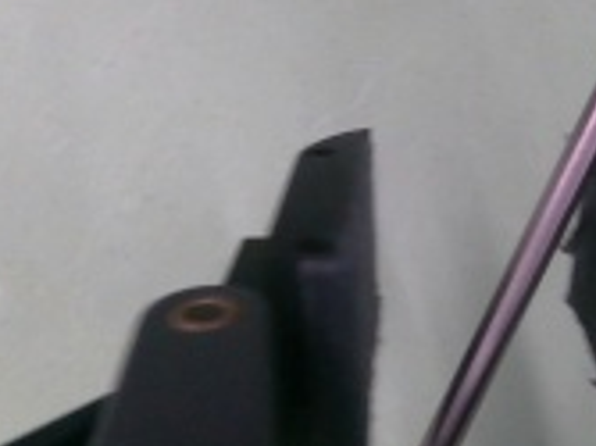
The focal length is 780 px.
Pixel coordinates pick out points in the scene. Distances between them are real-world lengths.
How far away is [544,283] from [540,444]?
3.2 cm

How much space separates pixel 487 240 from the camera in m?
0.154

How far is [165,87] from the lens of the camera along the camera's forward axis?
175mm

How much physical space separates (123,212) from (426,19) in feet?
0.252

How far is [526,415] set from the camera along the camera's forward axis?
14.3 centimetres

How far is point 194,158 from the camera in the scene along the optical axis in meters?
0.170

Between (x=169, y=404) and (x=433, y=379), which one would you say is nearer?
(x=169, y=404)

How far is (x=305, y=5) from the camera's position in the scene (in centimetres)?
17.5

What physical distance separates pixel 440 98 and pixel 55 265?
3.45 inches

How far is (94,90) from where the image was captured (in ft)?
0.584

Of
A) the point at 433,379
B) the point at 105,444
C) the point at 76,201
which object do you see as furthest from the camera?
the point at 76,201

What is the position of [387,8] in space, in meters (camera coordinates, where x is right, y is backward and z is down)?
(0.020, -0.171, -0.047)

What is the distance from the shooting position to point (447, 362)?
0.149 m

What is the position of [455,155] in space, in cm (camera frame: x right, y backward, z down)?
(3.3, -16.0, -1.4)

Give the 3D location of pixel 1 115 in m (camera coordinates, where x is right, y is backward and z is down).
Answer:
(-0.063, -0.180, -0.023)

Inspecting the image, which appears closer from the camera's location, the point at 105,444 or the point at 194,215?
the point at 105,444

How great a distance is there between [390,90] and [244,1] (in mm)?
39

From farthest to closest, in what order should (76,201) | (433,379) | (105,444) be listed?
(76,201), (433,379), (105,444)

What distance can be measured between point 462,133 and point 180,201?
0.061 m

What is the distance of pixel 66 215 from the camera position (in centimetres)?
17.1

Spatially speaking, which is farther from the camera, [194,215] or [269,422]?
[194,215]

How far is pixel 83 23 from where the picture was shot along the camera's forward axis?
0.183 metres

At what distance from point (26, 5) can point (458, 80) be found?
0.098 metres
